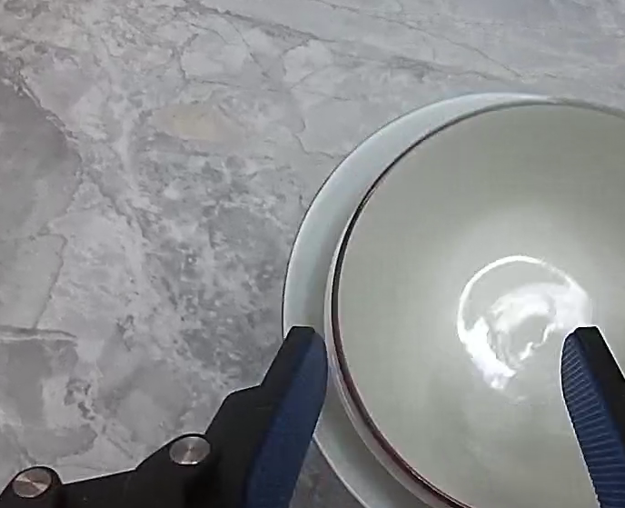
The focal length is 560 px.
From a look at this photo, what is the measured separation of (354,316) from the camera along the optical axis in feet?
0.48

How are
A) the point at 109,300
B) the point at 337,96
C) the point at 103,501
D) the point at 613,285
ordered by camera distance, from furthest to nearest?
the point at 337,96 > the point at 109,300 > the point at 613,285 > the point at 103,501

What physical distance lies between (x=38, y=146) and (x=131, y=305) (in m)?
0.10

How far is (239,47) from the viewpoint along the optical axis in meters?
0.27

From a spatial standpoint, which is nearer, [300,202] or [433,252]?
[433,252]

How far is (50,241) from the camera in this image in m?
0.23

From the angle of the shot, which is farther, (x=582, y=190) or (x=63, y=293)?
(x=63, y=293)

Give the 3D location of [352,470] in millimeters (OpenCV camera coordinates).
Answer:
(8, 55, 136)

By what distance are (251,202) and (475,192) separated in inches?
3.95

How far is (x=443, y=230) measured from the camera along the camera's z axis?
166 millimetres

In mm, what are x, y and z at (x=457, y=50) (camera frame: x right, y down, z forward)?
(72, -104, 266)

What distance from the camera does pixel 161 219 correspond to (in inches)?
9.02

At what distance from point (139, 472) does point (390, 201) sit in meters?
0.10

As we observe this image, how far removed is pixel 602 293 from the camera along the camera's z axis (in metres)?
0.17

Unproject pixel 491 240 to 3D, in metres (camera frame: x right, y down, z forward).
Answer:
(0.056, -0.004, 0.171)

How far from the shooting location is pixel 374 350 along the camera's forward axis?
0.15 meters

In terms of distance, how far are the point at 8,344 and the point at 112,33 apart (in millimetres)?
164

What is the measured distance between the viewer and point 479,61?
0.867 feet

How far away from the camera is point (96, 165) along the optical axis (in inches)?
9.40

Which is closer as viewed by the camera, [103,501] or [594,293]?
[103,501]

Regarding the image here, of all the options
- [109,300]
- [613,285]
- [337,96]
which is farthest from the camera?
[337,96]

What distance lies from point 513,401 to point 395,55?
0.18 metres

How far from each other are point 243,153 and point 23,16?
174 millimetres
